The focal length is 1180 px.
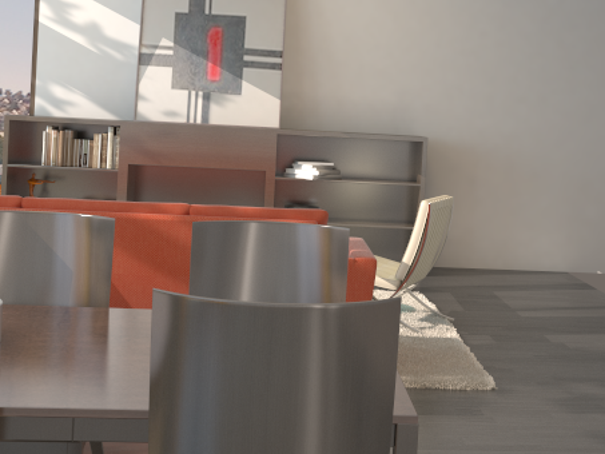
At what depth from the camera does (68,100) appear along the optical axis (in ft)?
34.0

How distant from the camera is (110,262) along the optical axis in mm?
3625

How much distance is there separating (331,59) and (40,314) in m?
7.22

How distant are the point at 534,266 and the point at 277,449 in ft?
28.3

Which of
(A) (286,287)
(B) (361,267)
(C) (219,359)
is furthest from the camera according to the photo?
(B) (361,267)

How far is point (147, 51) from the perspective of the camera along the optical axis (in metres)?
10.1

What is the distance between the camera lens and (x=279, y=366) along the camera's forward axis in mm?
2194

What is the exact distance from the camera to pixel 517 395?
225 inches

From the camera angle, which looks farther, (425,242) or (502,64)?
(502,64)

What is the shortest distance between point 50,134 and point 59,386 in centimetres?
741

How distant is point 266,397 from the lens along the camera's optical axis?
2208 millimetres

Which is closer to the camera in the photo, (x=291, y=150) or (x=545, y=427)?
(x=545, y=427)

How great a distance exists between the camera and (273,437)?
87.7 inches

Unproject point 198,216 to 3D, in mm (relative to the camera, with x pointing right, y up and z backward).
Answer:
(-480, 50, -5624)

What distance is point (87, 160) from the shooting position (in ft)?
32.4

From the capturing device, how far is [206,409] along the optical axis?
7.35 feet

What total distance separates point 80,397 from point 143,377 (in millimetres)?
220

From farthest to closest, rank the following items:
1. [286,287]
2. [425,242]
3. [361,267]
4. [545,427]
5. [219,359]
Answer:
[425,242] > [361,267] > [545,427] > [286,287] > [219,359]

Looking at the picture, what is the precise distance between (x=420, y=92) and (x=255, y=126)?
1.51m

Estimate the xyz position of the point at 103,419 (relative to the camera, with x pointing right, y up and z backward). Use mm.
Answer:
(-389, -379, -2438)

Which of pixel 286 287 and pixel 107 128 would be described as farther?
pixel 107 128

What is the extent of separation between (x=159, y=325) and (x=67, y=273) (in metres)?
1.50

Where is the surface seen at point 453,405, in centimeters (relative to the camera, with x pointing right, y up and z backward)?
(70, -82, -550)
